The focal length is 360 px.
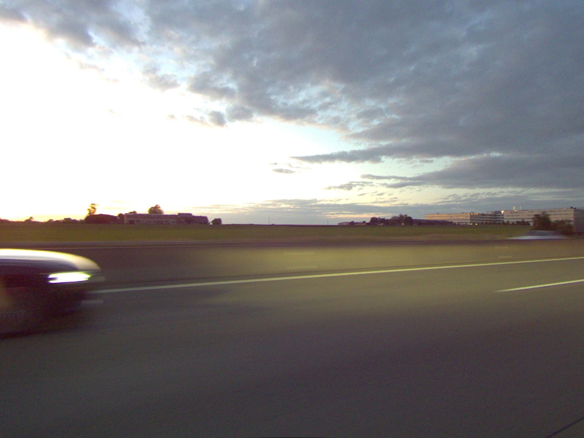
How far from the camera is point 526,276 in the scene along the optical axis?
35.0 ft

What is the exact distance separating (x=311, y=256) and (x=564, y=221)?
3180 inches

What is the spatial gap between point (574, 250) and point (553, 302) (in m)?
15.7

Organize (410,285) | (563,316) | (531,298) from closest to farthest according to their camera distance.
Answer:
1. (563,316)
2. (531,298)
3. (410,285)

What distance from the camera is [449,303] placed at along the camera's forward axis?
6.83m

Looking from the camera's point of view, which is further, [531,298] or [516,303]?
[531,298]

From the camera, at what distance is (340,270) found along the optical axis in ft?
36.6

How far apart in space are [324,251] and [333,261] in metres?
0.45

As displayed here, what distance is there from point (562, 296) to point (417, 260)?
561cm

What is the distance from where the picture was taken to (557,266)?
13874 mm

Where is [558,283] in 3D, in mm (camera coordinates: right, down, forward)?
(7178, 1656, 9690)

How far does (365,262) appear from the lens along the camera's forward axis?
1201 centimetres

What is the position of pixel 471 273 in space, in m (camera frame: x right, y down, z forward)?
(5.61, 1.63, 11.22)

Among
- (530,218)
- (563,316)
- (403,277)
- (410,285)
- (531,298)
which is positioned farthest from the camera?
(530,218)

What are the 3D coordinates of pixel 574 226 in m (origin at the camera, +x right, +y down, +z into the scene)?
(52.73, 1.37, 67.19)

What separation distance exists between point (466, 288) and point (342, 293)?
3106 mm

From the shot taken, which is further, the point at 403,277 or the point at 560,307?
the point at 403,277

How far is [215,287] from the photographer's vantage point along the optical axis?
26.4 feet

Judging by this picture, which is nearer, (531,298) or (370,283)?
(531,298)

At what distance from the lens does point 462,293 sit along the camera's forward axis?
785 centimetres

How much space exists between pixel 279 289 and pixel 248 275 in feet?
6.84

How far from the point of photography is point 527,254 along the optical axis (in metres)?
17.0

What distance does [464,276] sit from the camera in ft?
34.4
